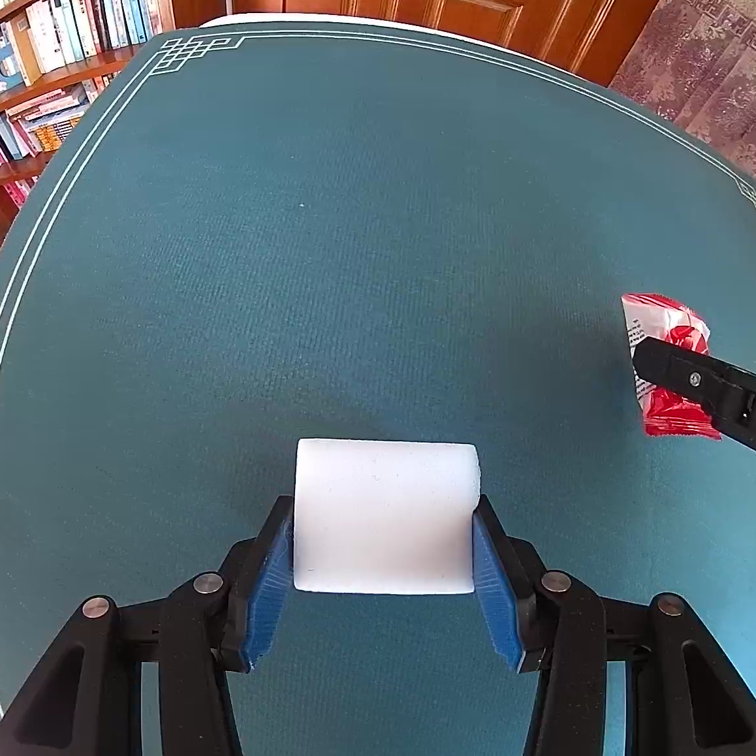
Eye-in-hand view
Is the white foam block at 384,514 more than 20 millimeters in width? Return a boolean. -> True
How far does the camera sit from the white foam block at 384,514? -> 105 millimeters
